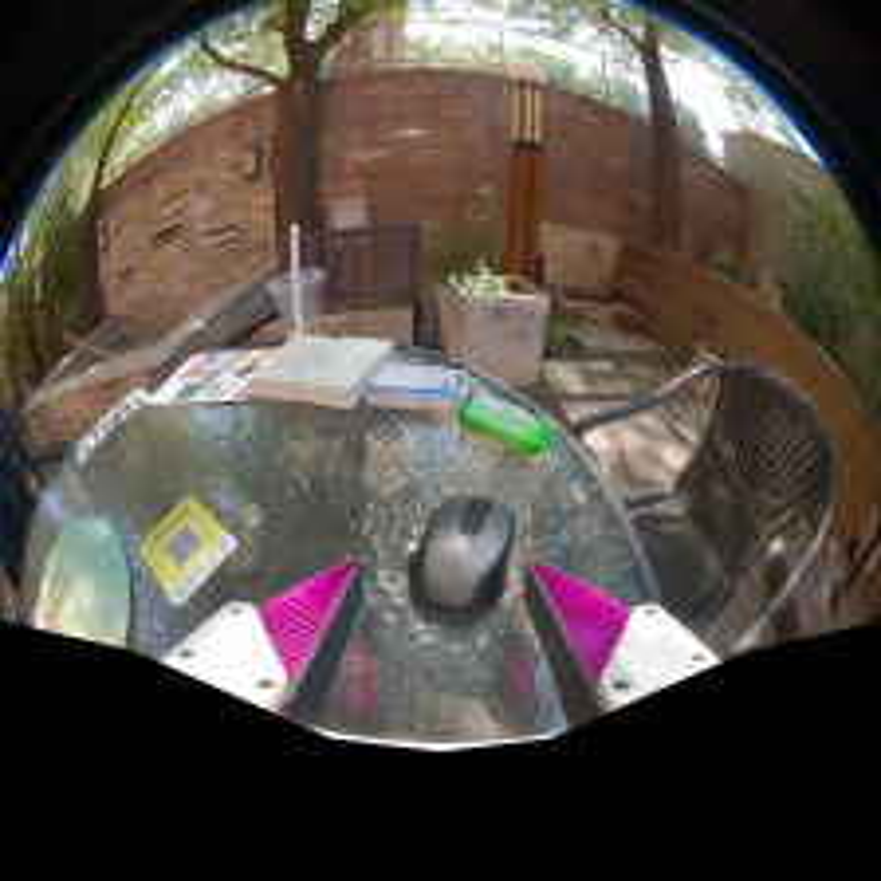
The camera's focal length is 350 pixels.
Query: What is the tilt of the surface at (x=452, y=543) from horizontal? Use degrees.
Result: 7
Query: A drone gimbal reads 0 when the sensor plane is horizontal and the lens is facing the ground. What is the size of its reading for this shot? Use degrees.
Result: 49
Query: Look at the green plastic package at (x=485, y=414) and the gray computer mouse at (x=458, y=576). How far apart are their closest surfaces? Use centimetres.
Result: 9
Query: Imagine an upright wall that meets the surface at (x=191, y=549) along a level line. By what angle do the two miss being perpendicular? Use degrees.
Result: 1
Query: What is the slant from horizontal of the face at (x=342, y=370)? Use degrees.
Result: 1
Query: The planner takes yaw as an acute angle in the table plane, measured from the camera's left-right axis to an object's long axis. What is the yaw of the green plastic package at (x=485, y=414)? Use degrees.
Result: 33
